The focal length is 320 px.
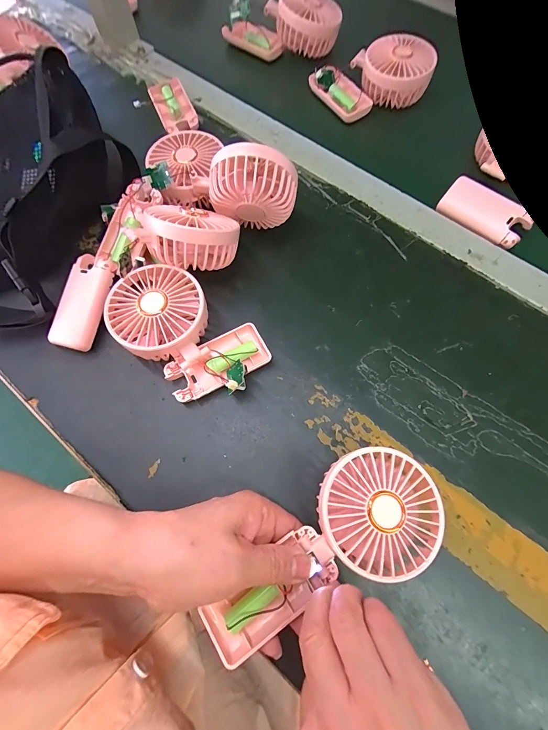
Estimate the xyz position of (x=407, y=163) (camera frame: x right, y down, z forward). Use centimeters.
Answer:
(18.3, -27.7, 44.1)

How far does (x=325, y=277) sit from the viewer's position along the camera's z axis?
0.344m

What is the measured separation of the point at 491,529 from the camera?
263mm

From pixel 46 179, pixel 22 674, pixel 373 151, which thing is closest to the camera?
pixel 22 674

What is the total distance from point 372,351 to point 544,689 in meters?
0.276

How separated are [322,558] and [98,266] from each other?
0.320 m

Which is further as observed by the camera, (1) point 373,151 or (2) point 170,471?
(1) point 373,151

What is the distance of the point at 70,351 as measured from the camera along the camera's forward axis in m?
0.315

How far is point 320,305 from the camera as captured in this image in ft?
1.092

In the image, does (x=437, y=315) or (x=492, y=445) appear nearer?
(x=492, y=445)

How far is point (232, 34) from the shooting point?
43.1 cm

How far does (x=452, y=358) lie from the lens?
0.311 metres

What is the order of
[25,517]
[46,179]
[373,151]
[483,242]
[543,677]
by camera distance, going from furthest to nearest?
[373,151]
[483,242]
[46,179]
[543,677]
[25,517]

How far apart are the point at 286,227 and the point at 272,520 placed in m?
0.292

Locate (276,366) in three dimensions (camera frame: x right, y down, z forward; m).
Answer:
(0.002, 0.001, 0.312)

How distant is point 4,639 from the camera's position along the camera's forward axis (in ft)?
0.539

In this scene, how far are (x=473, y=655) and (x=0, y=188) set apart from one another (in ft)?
1.862

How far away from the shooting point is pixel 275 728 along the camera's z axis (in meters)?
0.320

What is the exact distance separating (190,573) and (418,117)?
55.0 centimetres

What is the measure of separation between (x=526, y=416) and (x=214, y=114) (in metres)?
0.496

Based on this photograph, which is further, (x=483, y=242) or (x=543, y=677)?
(x=483, y=242)

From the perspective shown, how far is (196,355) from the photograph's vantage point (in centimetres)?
29.0

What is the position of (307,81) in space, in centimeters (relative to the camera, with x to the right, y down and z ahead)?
(4.5, -37.4, 42.5)
